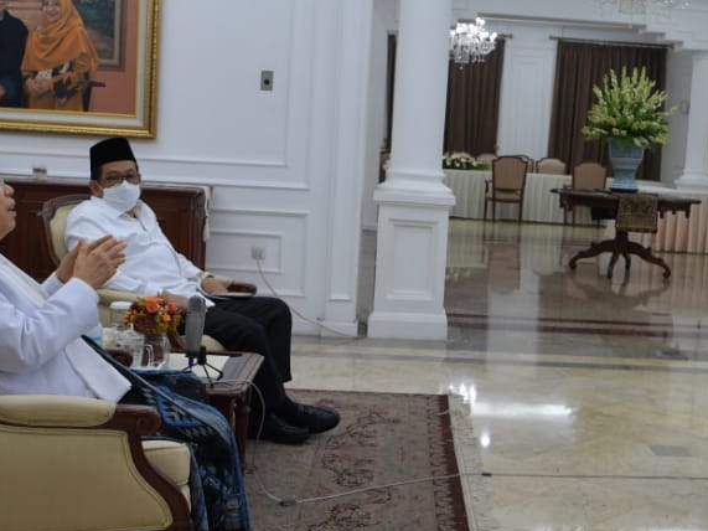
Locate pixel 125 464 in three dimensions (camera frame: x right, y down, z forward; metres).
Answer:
(-0.53, 0.47, 2.75)

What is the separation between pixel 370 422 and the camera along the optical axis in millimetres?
4999

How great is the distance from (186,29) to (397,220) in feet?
5.58

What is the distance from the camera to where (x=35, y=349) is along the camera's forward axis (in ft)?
9.24

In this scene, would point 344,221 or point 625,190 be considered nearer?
point 344,221

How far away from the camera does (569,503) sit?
4.01 meters

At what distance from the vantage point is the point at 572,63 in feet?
59.5

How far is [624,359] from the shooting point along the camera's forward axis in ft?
21.7

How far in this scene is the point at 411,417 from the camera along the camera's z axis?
5105 millimetres

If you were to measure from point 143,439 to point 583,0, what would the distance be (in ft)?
39.4

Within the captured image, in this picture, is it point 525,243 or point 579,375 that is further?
point 525,243

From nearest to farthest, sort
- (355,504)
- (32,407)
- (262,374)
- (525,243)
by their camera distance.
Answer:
(32,407)
(355,504)
(262,374)
(525,243)

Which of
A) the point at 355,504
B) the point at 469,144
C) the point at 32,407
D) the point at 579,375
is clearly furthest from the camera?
the point at 469,144

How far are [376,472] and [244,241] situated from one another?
9.80 feet

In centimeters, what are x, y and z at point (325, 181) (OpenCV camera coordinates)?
(-17, -51, 696)

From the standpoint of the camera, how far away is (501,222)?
15.8 meters

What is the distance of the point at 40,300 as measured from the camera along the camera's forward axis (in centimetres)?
303

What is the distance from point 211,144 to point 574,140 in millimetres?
12225

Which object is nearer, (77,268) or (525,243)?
(77,268)

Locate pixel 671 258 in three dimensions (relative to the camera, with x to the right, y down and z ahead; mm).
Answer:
(3521, -75, 12306)

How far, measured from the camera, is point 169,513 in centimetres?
281

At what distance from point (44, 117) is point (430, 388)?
2.95 metres

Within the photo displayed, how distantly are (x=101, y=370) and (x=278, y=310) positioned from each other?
6.29ft
